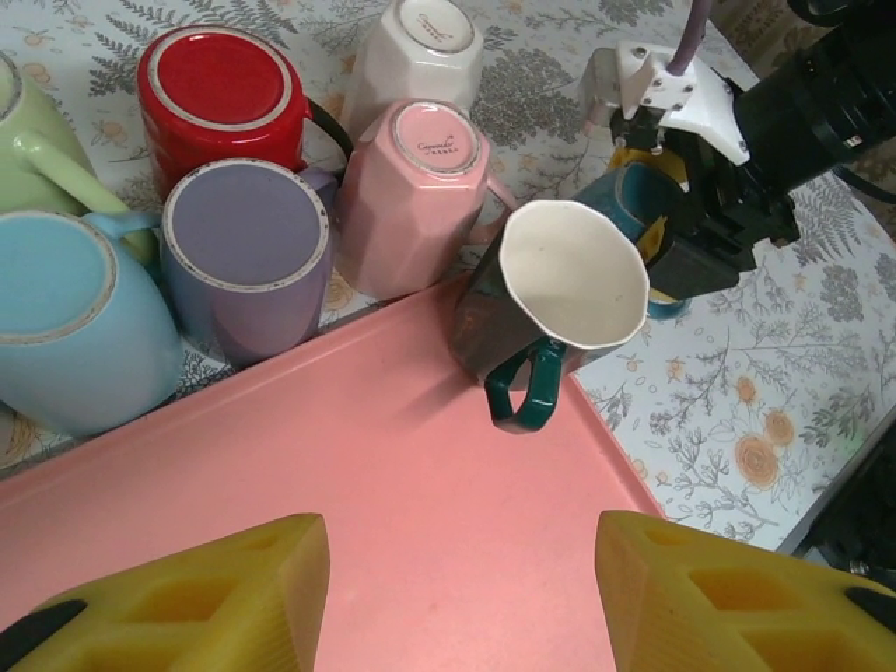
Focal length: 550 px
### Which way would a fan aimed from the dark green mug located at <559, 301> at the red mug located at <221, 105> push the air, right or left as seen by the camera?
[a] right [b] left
b

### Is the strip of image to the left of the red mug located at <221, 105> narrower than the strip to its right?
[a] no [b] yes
b

